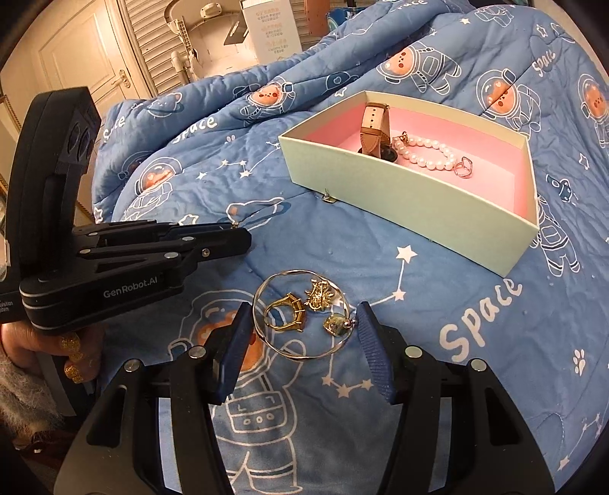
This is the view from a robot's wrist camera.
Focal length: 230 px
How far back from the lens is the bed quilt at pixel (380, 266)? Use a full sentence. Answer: Along the camera's viewing axis, the bed quilt at pixel (380, 266) is 14.1 centimeters out.
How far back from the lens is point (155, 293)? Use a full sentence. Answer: Along the camera's viewing axis, point (155, 293) is 8.2 centimeters out.
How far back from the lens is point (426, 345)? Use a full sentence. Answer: Along the camera's viewing axis, point (426, 345) is 10.5 centimeters out.
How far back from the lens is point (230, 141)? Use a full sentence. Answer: Along the camera's viewing axis, point (230, 141) is 28.2 centimeters out.
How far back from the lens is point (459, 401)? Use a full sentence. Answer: Along the camera's viewing axis, point (459, 401) is 5.5 centimeters out.
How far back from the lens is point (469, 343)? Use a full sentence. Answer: Along the camera's viewing axis, point (469, 343) is 9.7 centimeters out.
